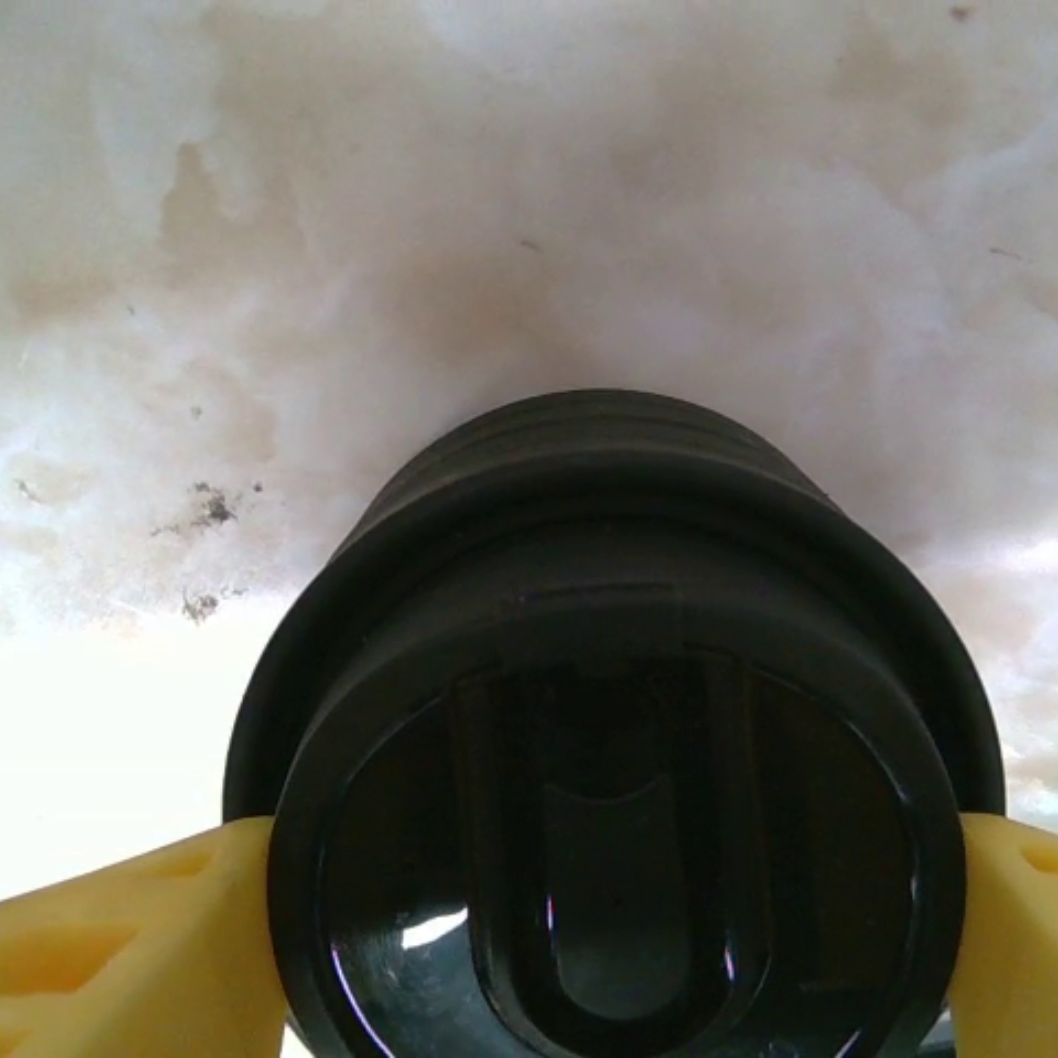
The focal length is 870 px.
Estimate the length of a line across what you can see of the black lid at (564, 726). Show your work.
Real size ~ 8.6 cm
Endpoints: (239, 726), (990, 726)
Size in the image = 990 - 239 = 751 px
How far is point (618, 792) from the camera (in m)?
0.082
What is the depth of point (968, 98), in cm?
12.5
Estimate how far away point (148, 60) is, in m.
0.115
